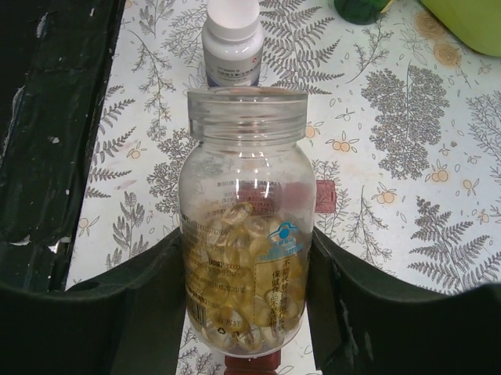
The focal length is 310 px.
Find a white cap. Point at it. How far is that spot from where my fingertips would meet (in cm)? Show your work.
Where the fingertips would meet: pixel (247, 230), depth ≈ 14.9 cm
White cap: pixel (232, 19), depth ≈ 21.7 cm
Ahead = object depth - fingertip depth = 21.7 - 14.9 = 6.8 cm
Right of the fingertips ≈ -1.2 cm
Down from the fingertips ≈ -14.1 cm
Distance = sqrt(ahead^2 + right^2 + down^2) = sqrt(6.8^2 + (-1.2)^2 + (-14.1)^2) = 15.7 cm
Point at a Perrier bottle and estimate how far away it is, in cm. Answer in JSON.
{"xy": [361, 12], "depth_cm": 31.6}
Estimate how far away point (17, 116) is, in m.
0.28
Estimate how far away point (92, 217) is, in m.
0.26
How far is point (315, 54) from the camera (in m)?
0.32
